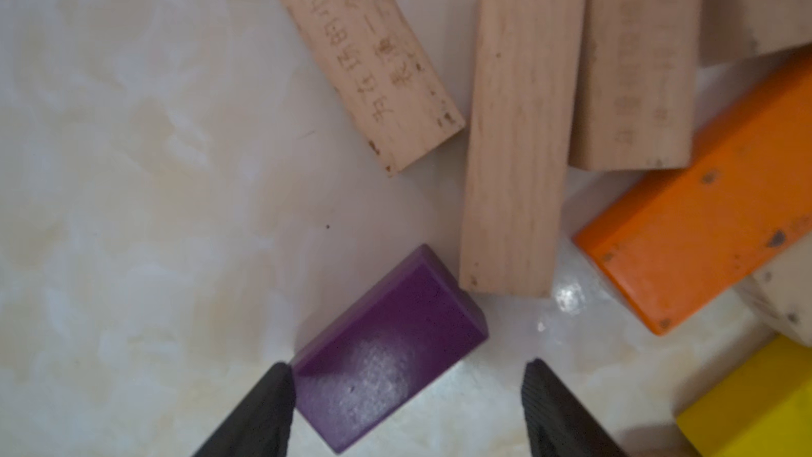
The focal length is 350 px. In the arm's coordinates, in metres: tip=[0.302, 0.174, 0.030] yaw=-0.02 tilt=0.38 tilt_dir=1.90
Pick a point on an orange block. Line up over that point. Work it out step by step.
Orange block: at (801, 144)
Where the gripper would land: (406, 372)
Gap right in the image ≈ 0.094 m
Gap up in the image ≈ 0.062 m
Image right, in the arm's axes = (cos(yaw), sin(yaw)) = (cos(-0.02), sin(-0.02)) = (1.000, -0.020)
Image up, in the arm's axes = (-sin(yaw), cos(yaw)) = (0.020, 1.000)
Move = gap right · image right + gap up · image up = 0.094 · (1.000, -0.020) + 0.062 · (0.020, 1.000) = (0.095, 0.060) m
New position = tip + move = (0.302, 0.174) + (0.095, 0.060) = (0.397, 0.234) m
Length of the move = √(0.095² + 0.060²) = 0.112 m
Lined up before the move (within 0.02 m)? 0.112 ≥ 0.02, so no
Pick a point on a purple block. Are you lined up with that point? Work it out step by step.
Purple block: at (411, 326)
Where the gripper would land: (406, 372)
Gap right in the image ≈ 0.002 m
Gap up in the image ≈ 0.013 m
Image right, in the arm's axes = (cos(yaw), sin(yaw)) = (cos(-0.02), sin(-0.02)) = (1.000, -0.020)
Image up, in the arm's axes = (-sin(yaw), cos(yaw)) = (0.020, 1.000)
Move = gap right · image right + gap up · image up = 0.002 · (1.000, -0.020) + 0.013 · (0.020, 1.000) = (0.002, 0.013) m
New position = tip + move = (0.302, 0.174) + (0.002, 0.013) = (0.304, 0.187) m
Length of the move = √(0.002² + 0.013²) = 0.013 m
Lined up (within 0.02 m)? 0.013 < 0.02, so yes
